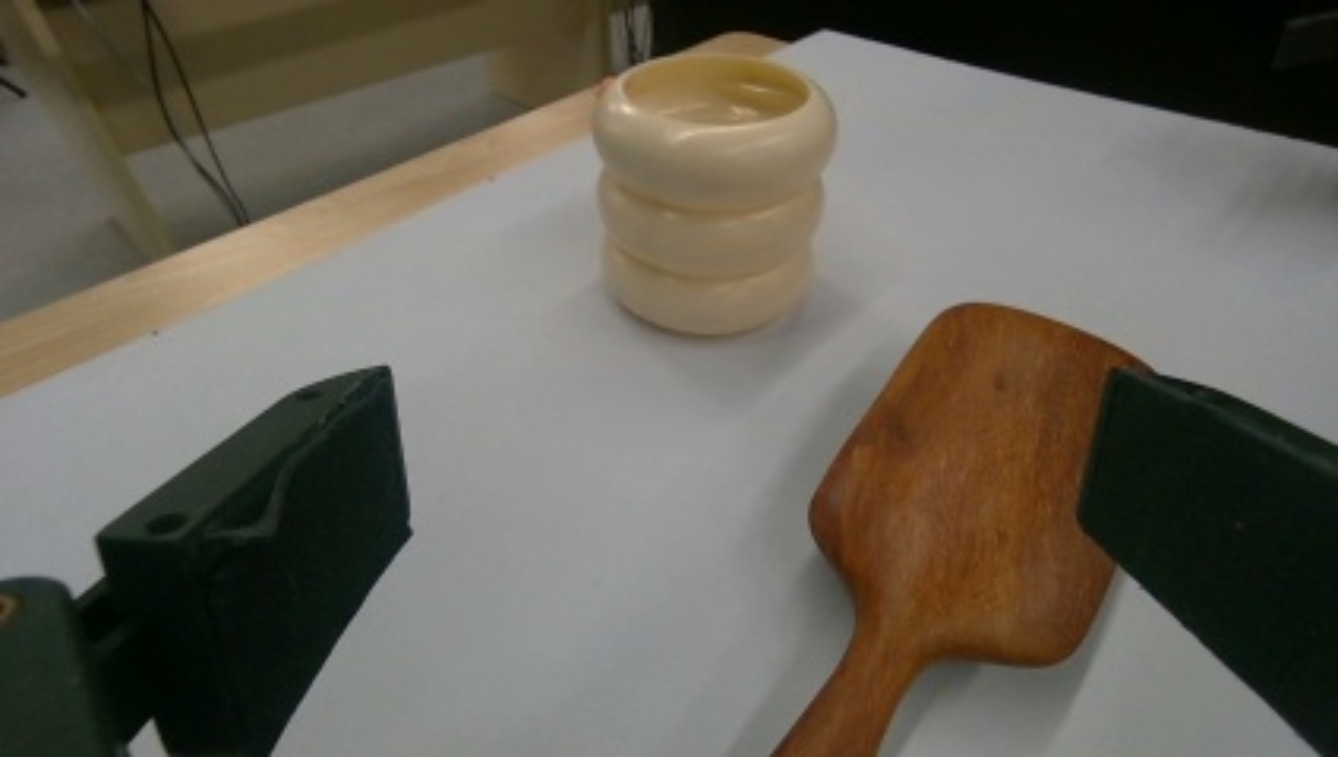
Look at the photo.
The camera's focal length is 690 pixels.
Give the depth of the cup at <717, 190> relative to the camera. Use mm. 265 mm
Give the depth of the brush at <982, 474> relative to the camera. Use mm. 207 mm
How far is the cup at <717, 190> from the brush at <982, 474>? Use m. 0.140 m
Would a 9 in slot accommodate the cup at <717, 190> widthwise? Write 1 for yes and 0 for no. 1
